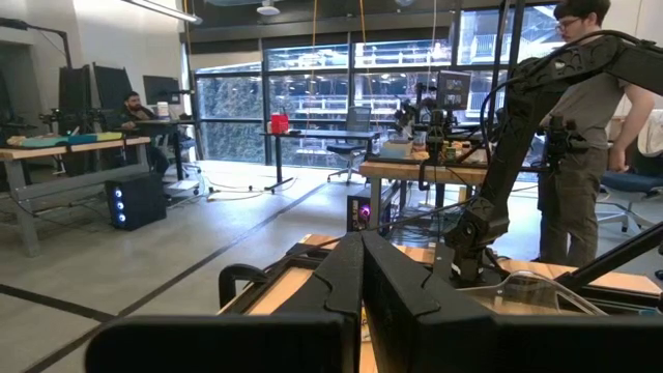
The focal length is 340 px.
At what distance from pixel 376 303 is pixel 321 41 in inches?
197.56

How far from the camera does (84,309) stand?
2030mm

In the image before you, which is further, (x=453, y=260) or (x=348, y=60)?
(x=348, y=60)

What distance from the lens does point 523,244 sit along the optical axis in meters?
2.783

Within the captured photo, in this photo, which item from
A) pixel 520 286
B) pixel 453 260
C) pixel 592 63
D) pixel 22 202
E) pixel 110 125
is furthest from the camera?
pixel 110 125

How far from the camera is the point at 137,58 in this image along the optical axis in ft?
16.034

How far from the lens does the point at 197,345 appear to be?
0.035 meters

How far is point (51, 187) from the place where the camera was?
285.1 cm

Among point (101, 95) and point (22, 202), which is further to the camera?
point (101, 95)

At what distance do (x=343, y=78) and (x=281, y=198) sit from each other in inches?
74.28

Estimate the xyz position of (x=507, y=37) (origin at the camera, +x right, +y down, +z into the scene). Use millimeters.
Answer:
(1820, -1592, 3485)

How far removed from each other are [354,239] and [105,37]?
19.040 ft

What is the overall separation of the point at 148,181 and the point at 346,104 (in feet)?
8.863

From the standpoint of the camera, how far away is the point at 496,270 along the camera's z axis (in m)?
0.648

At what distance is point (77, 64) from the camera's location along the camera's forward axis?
430.3 centimetres

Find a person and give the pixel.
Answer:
(580, 104)

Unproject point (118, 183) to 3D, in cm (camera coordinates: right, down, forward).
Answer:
(-205.6, -5.5, 318.3)

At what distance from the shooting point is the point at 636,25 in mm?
3161
